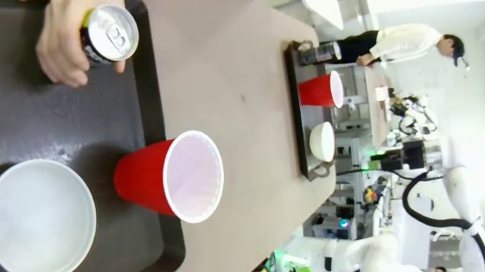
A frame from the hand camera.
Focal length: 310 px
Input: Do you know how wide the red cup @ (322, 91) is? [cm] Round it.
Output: 8 centimeters
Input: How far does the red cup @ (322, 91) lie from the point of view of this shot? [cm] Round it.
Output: 79 centimeters
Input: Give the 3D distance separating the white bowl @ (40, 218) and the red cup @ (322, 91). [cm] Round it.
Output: 74 centimeters
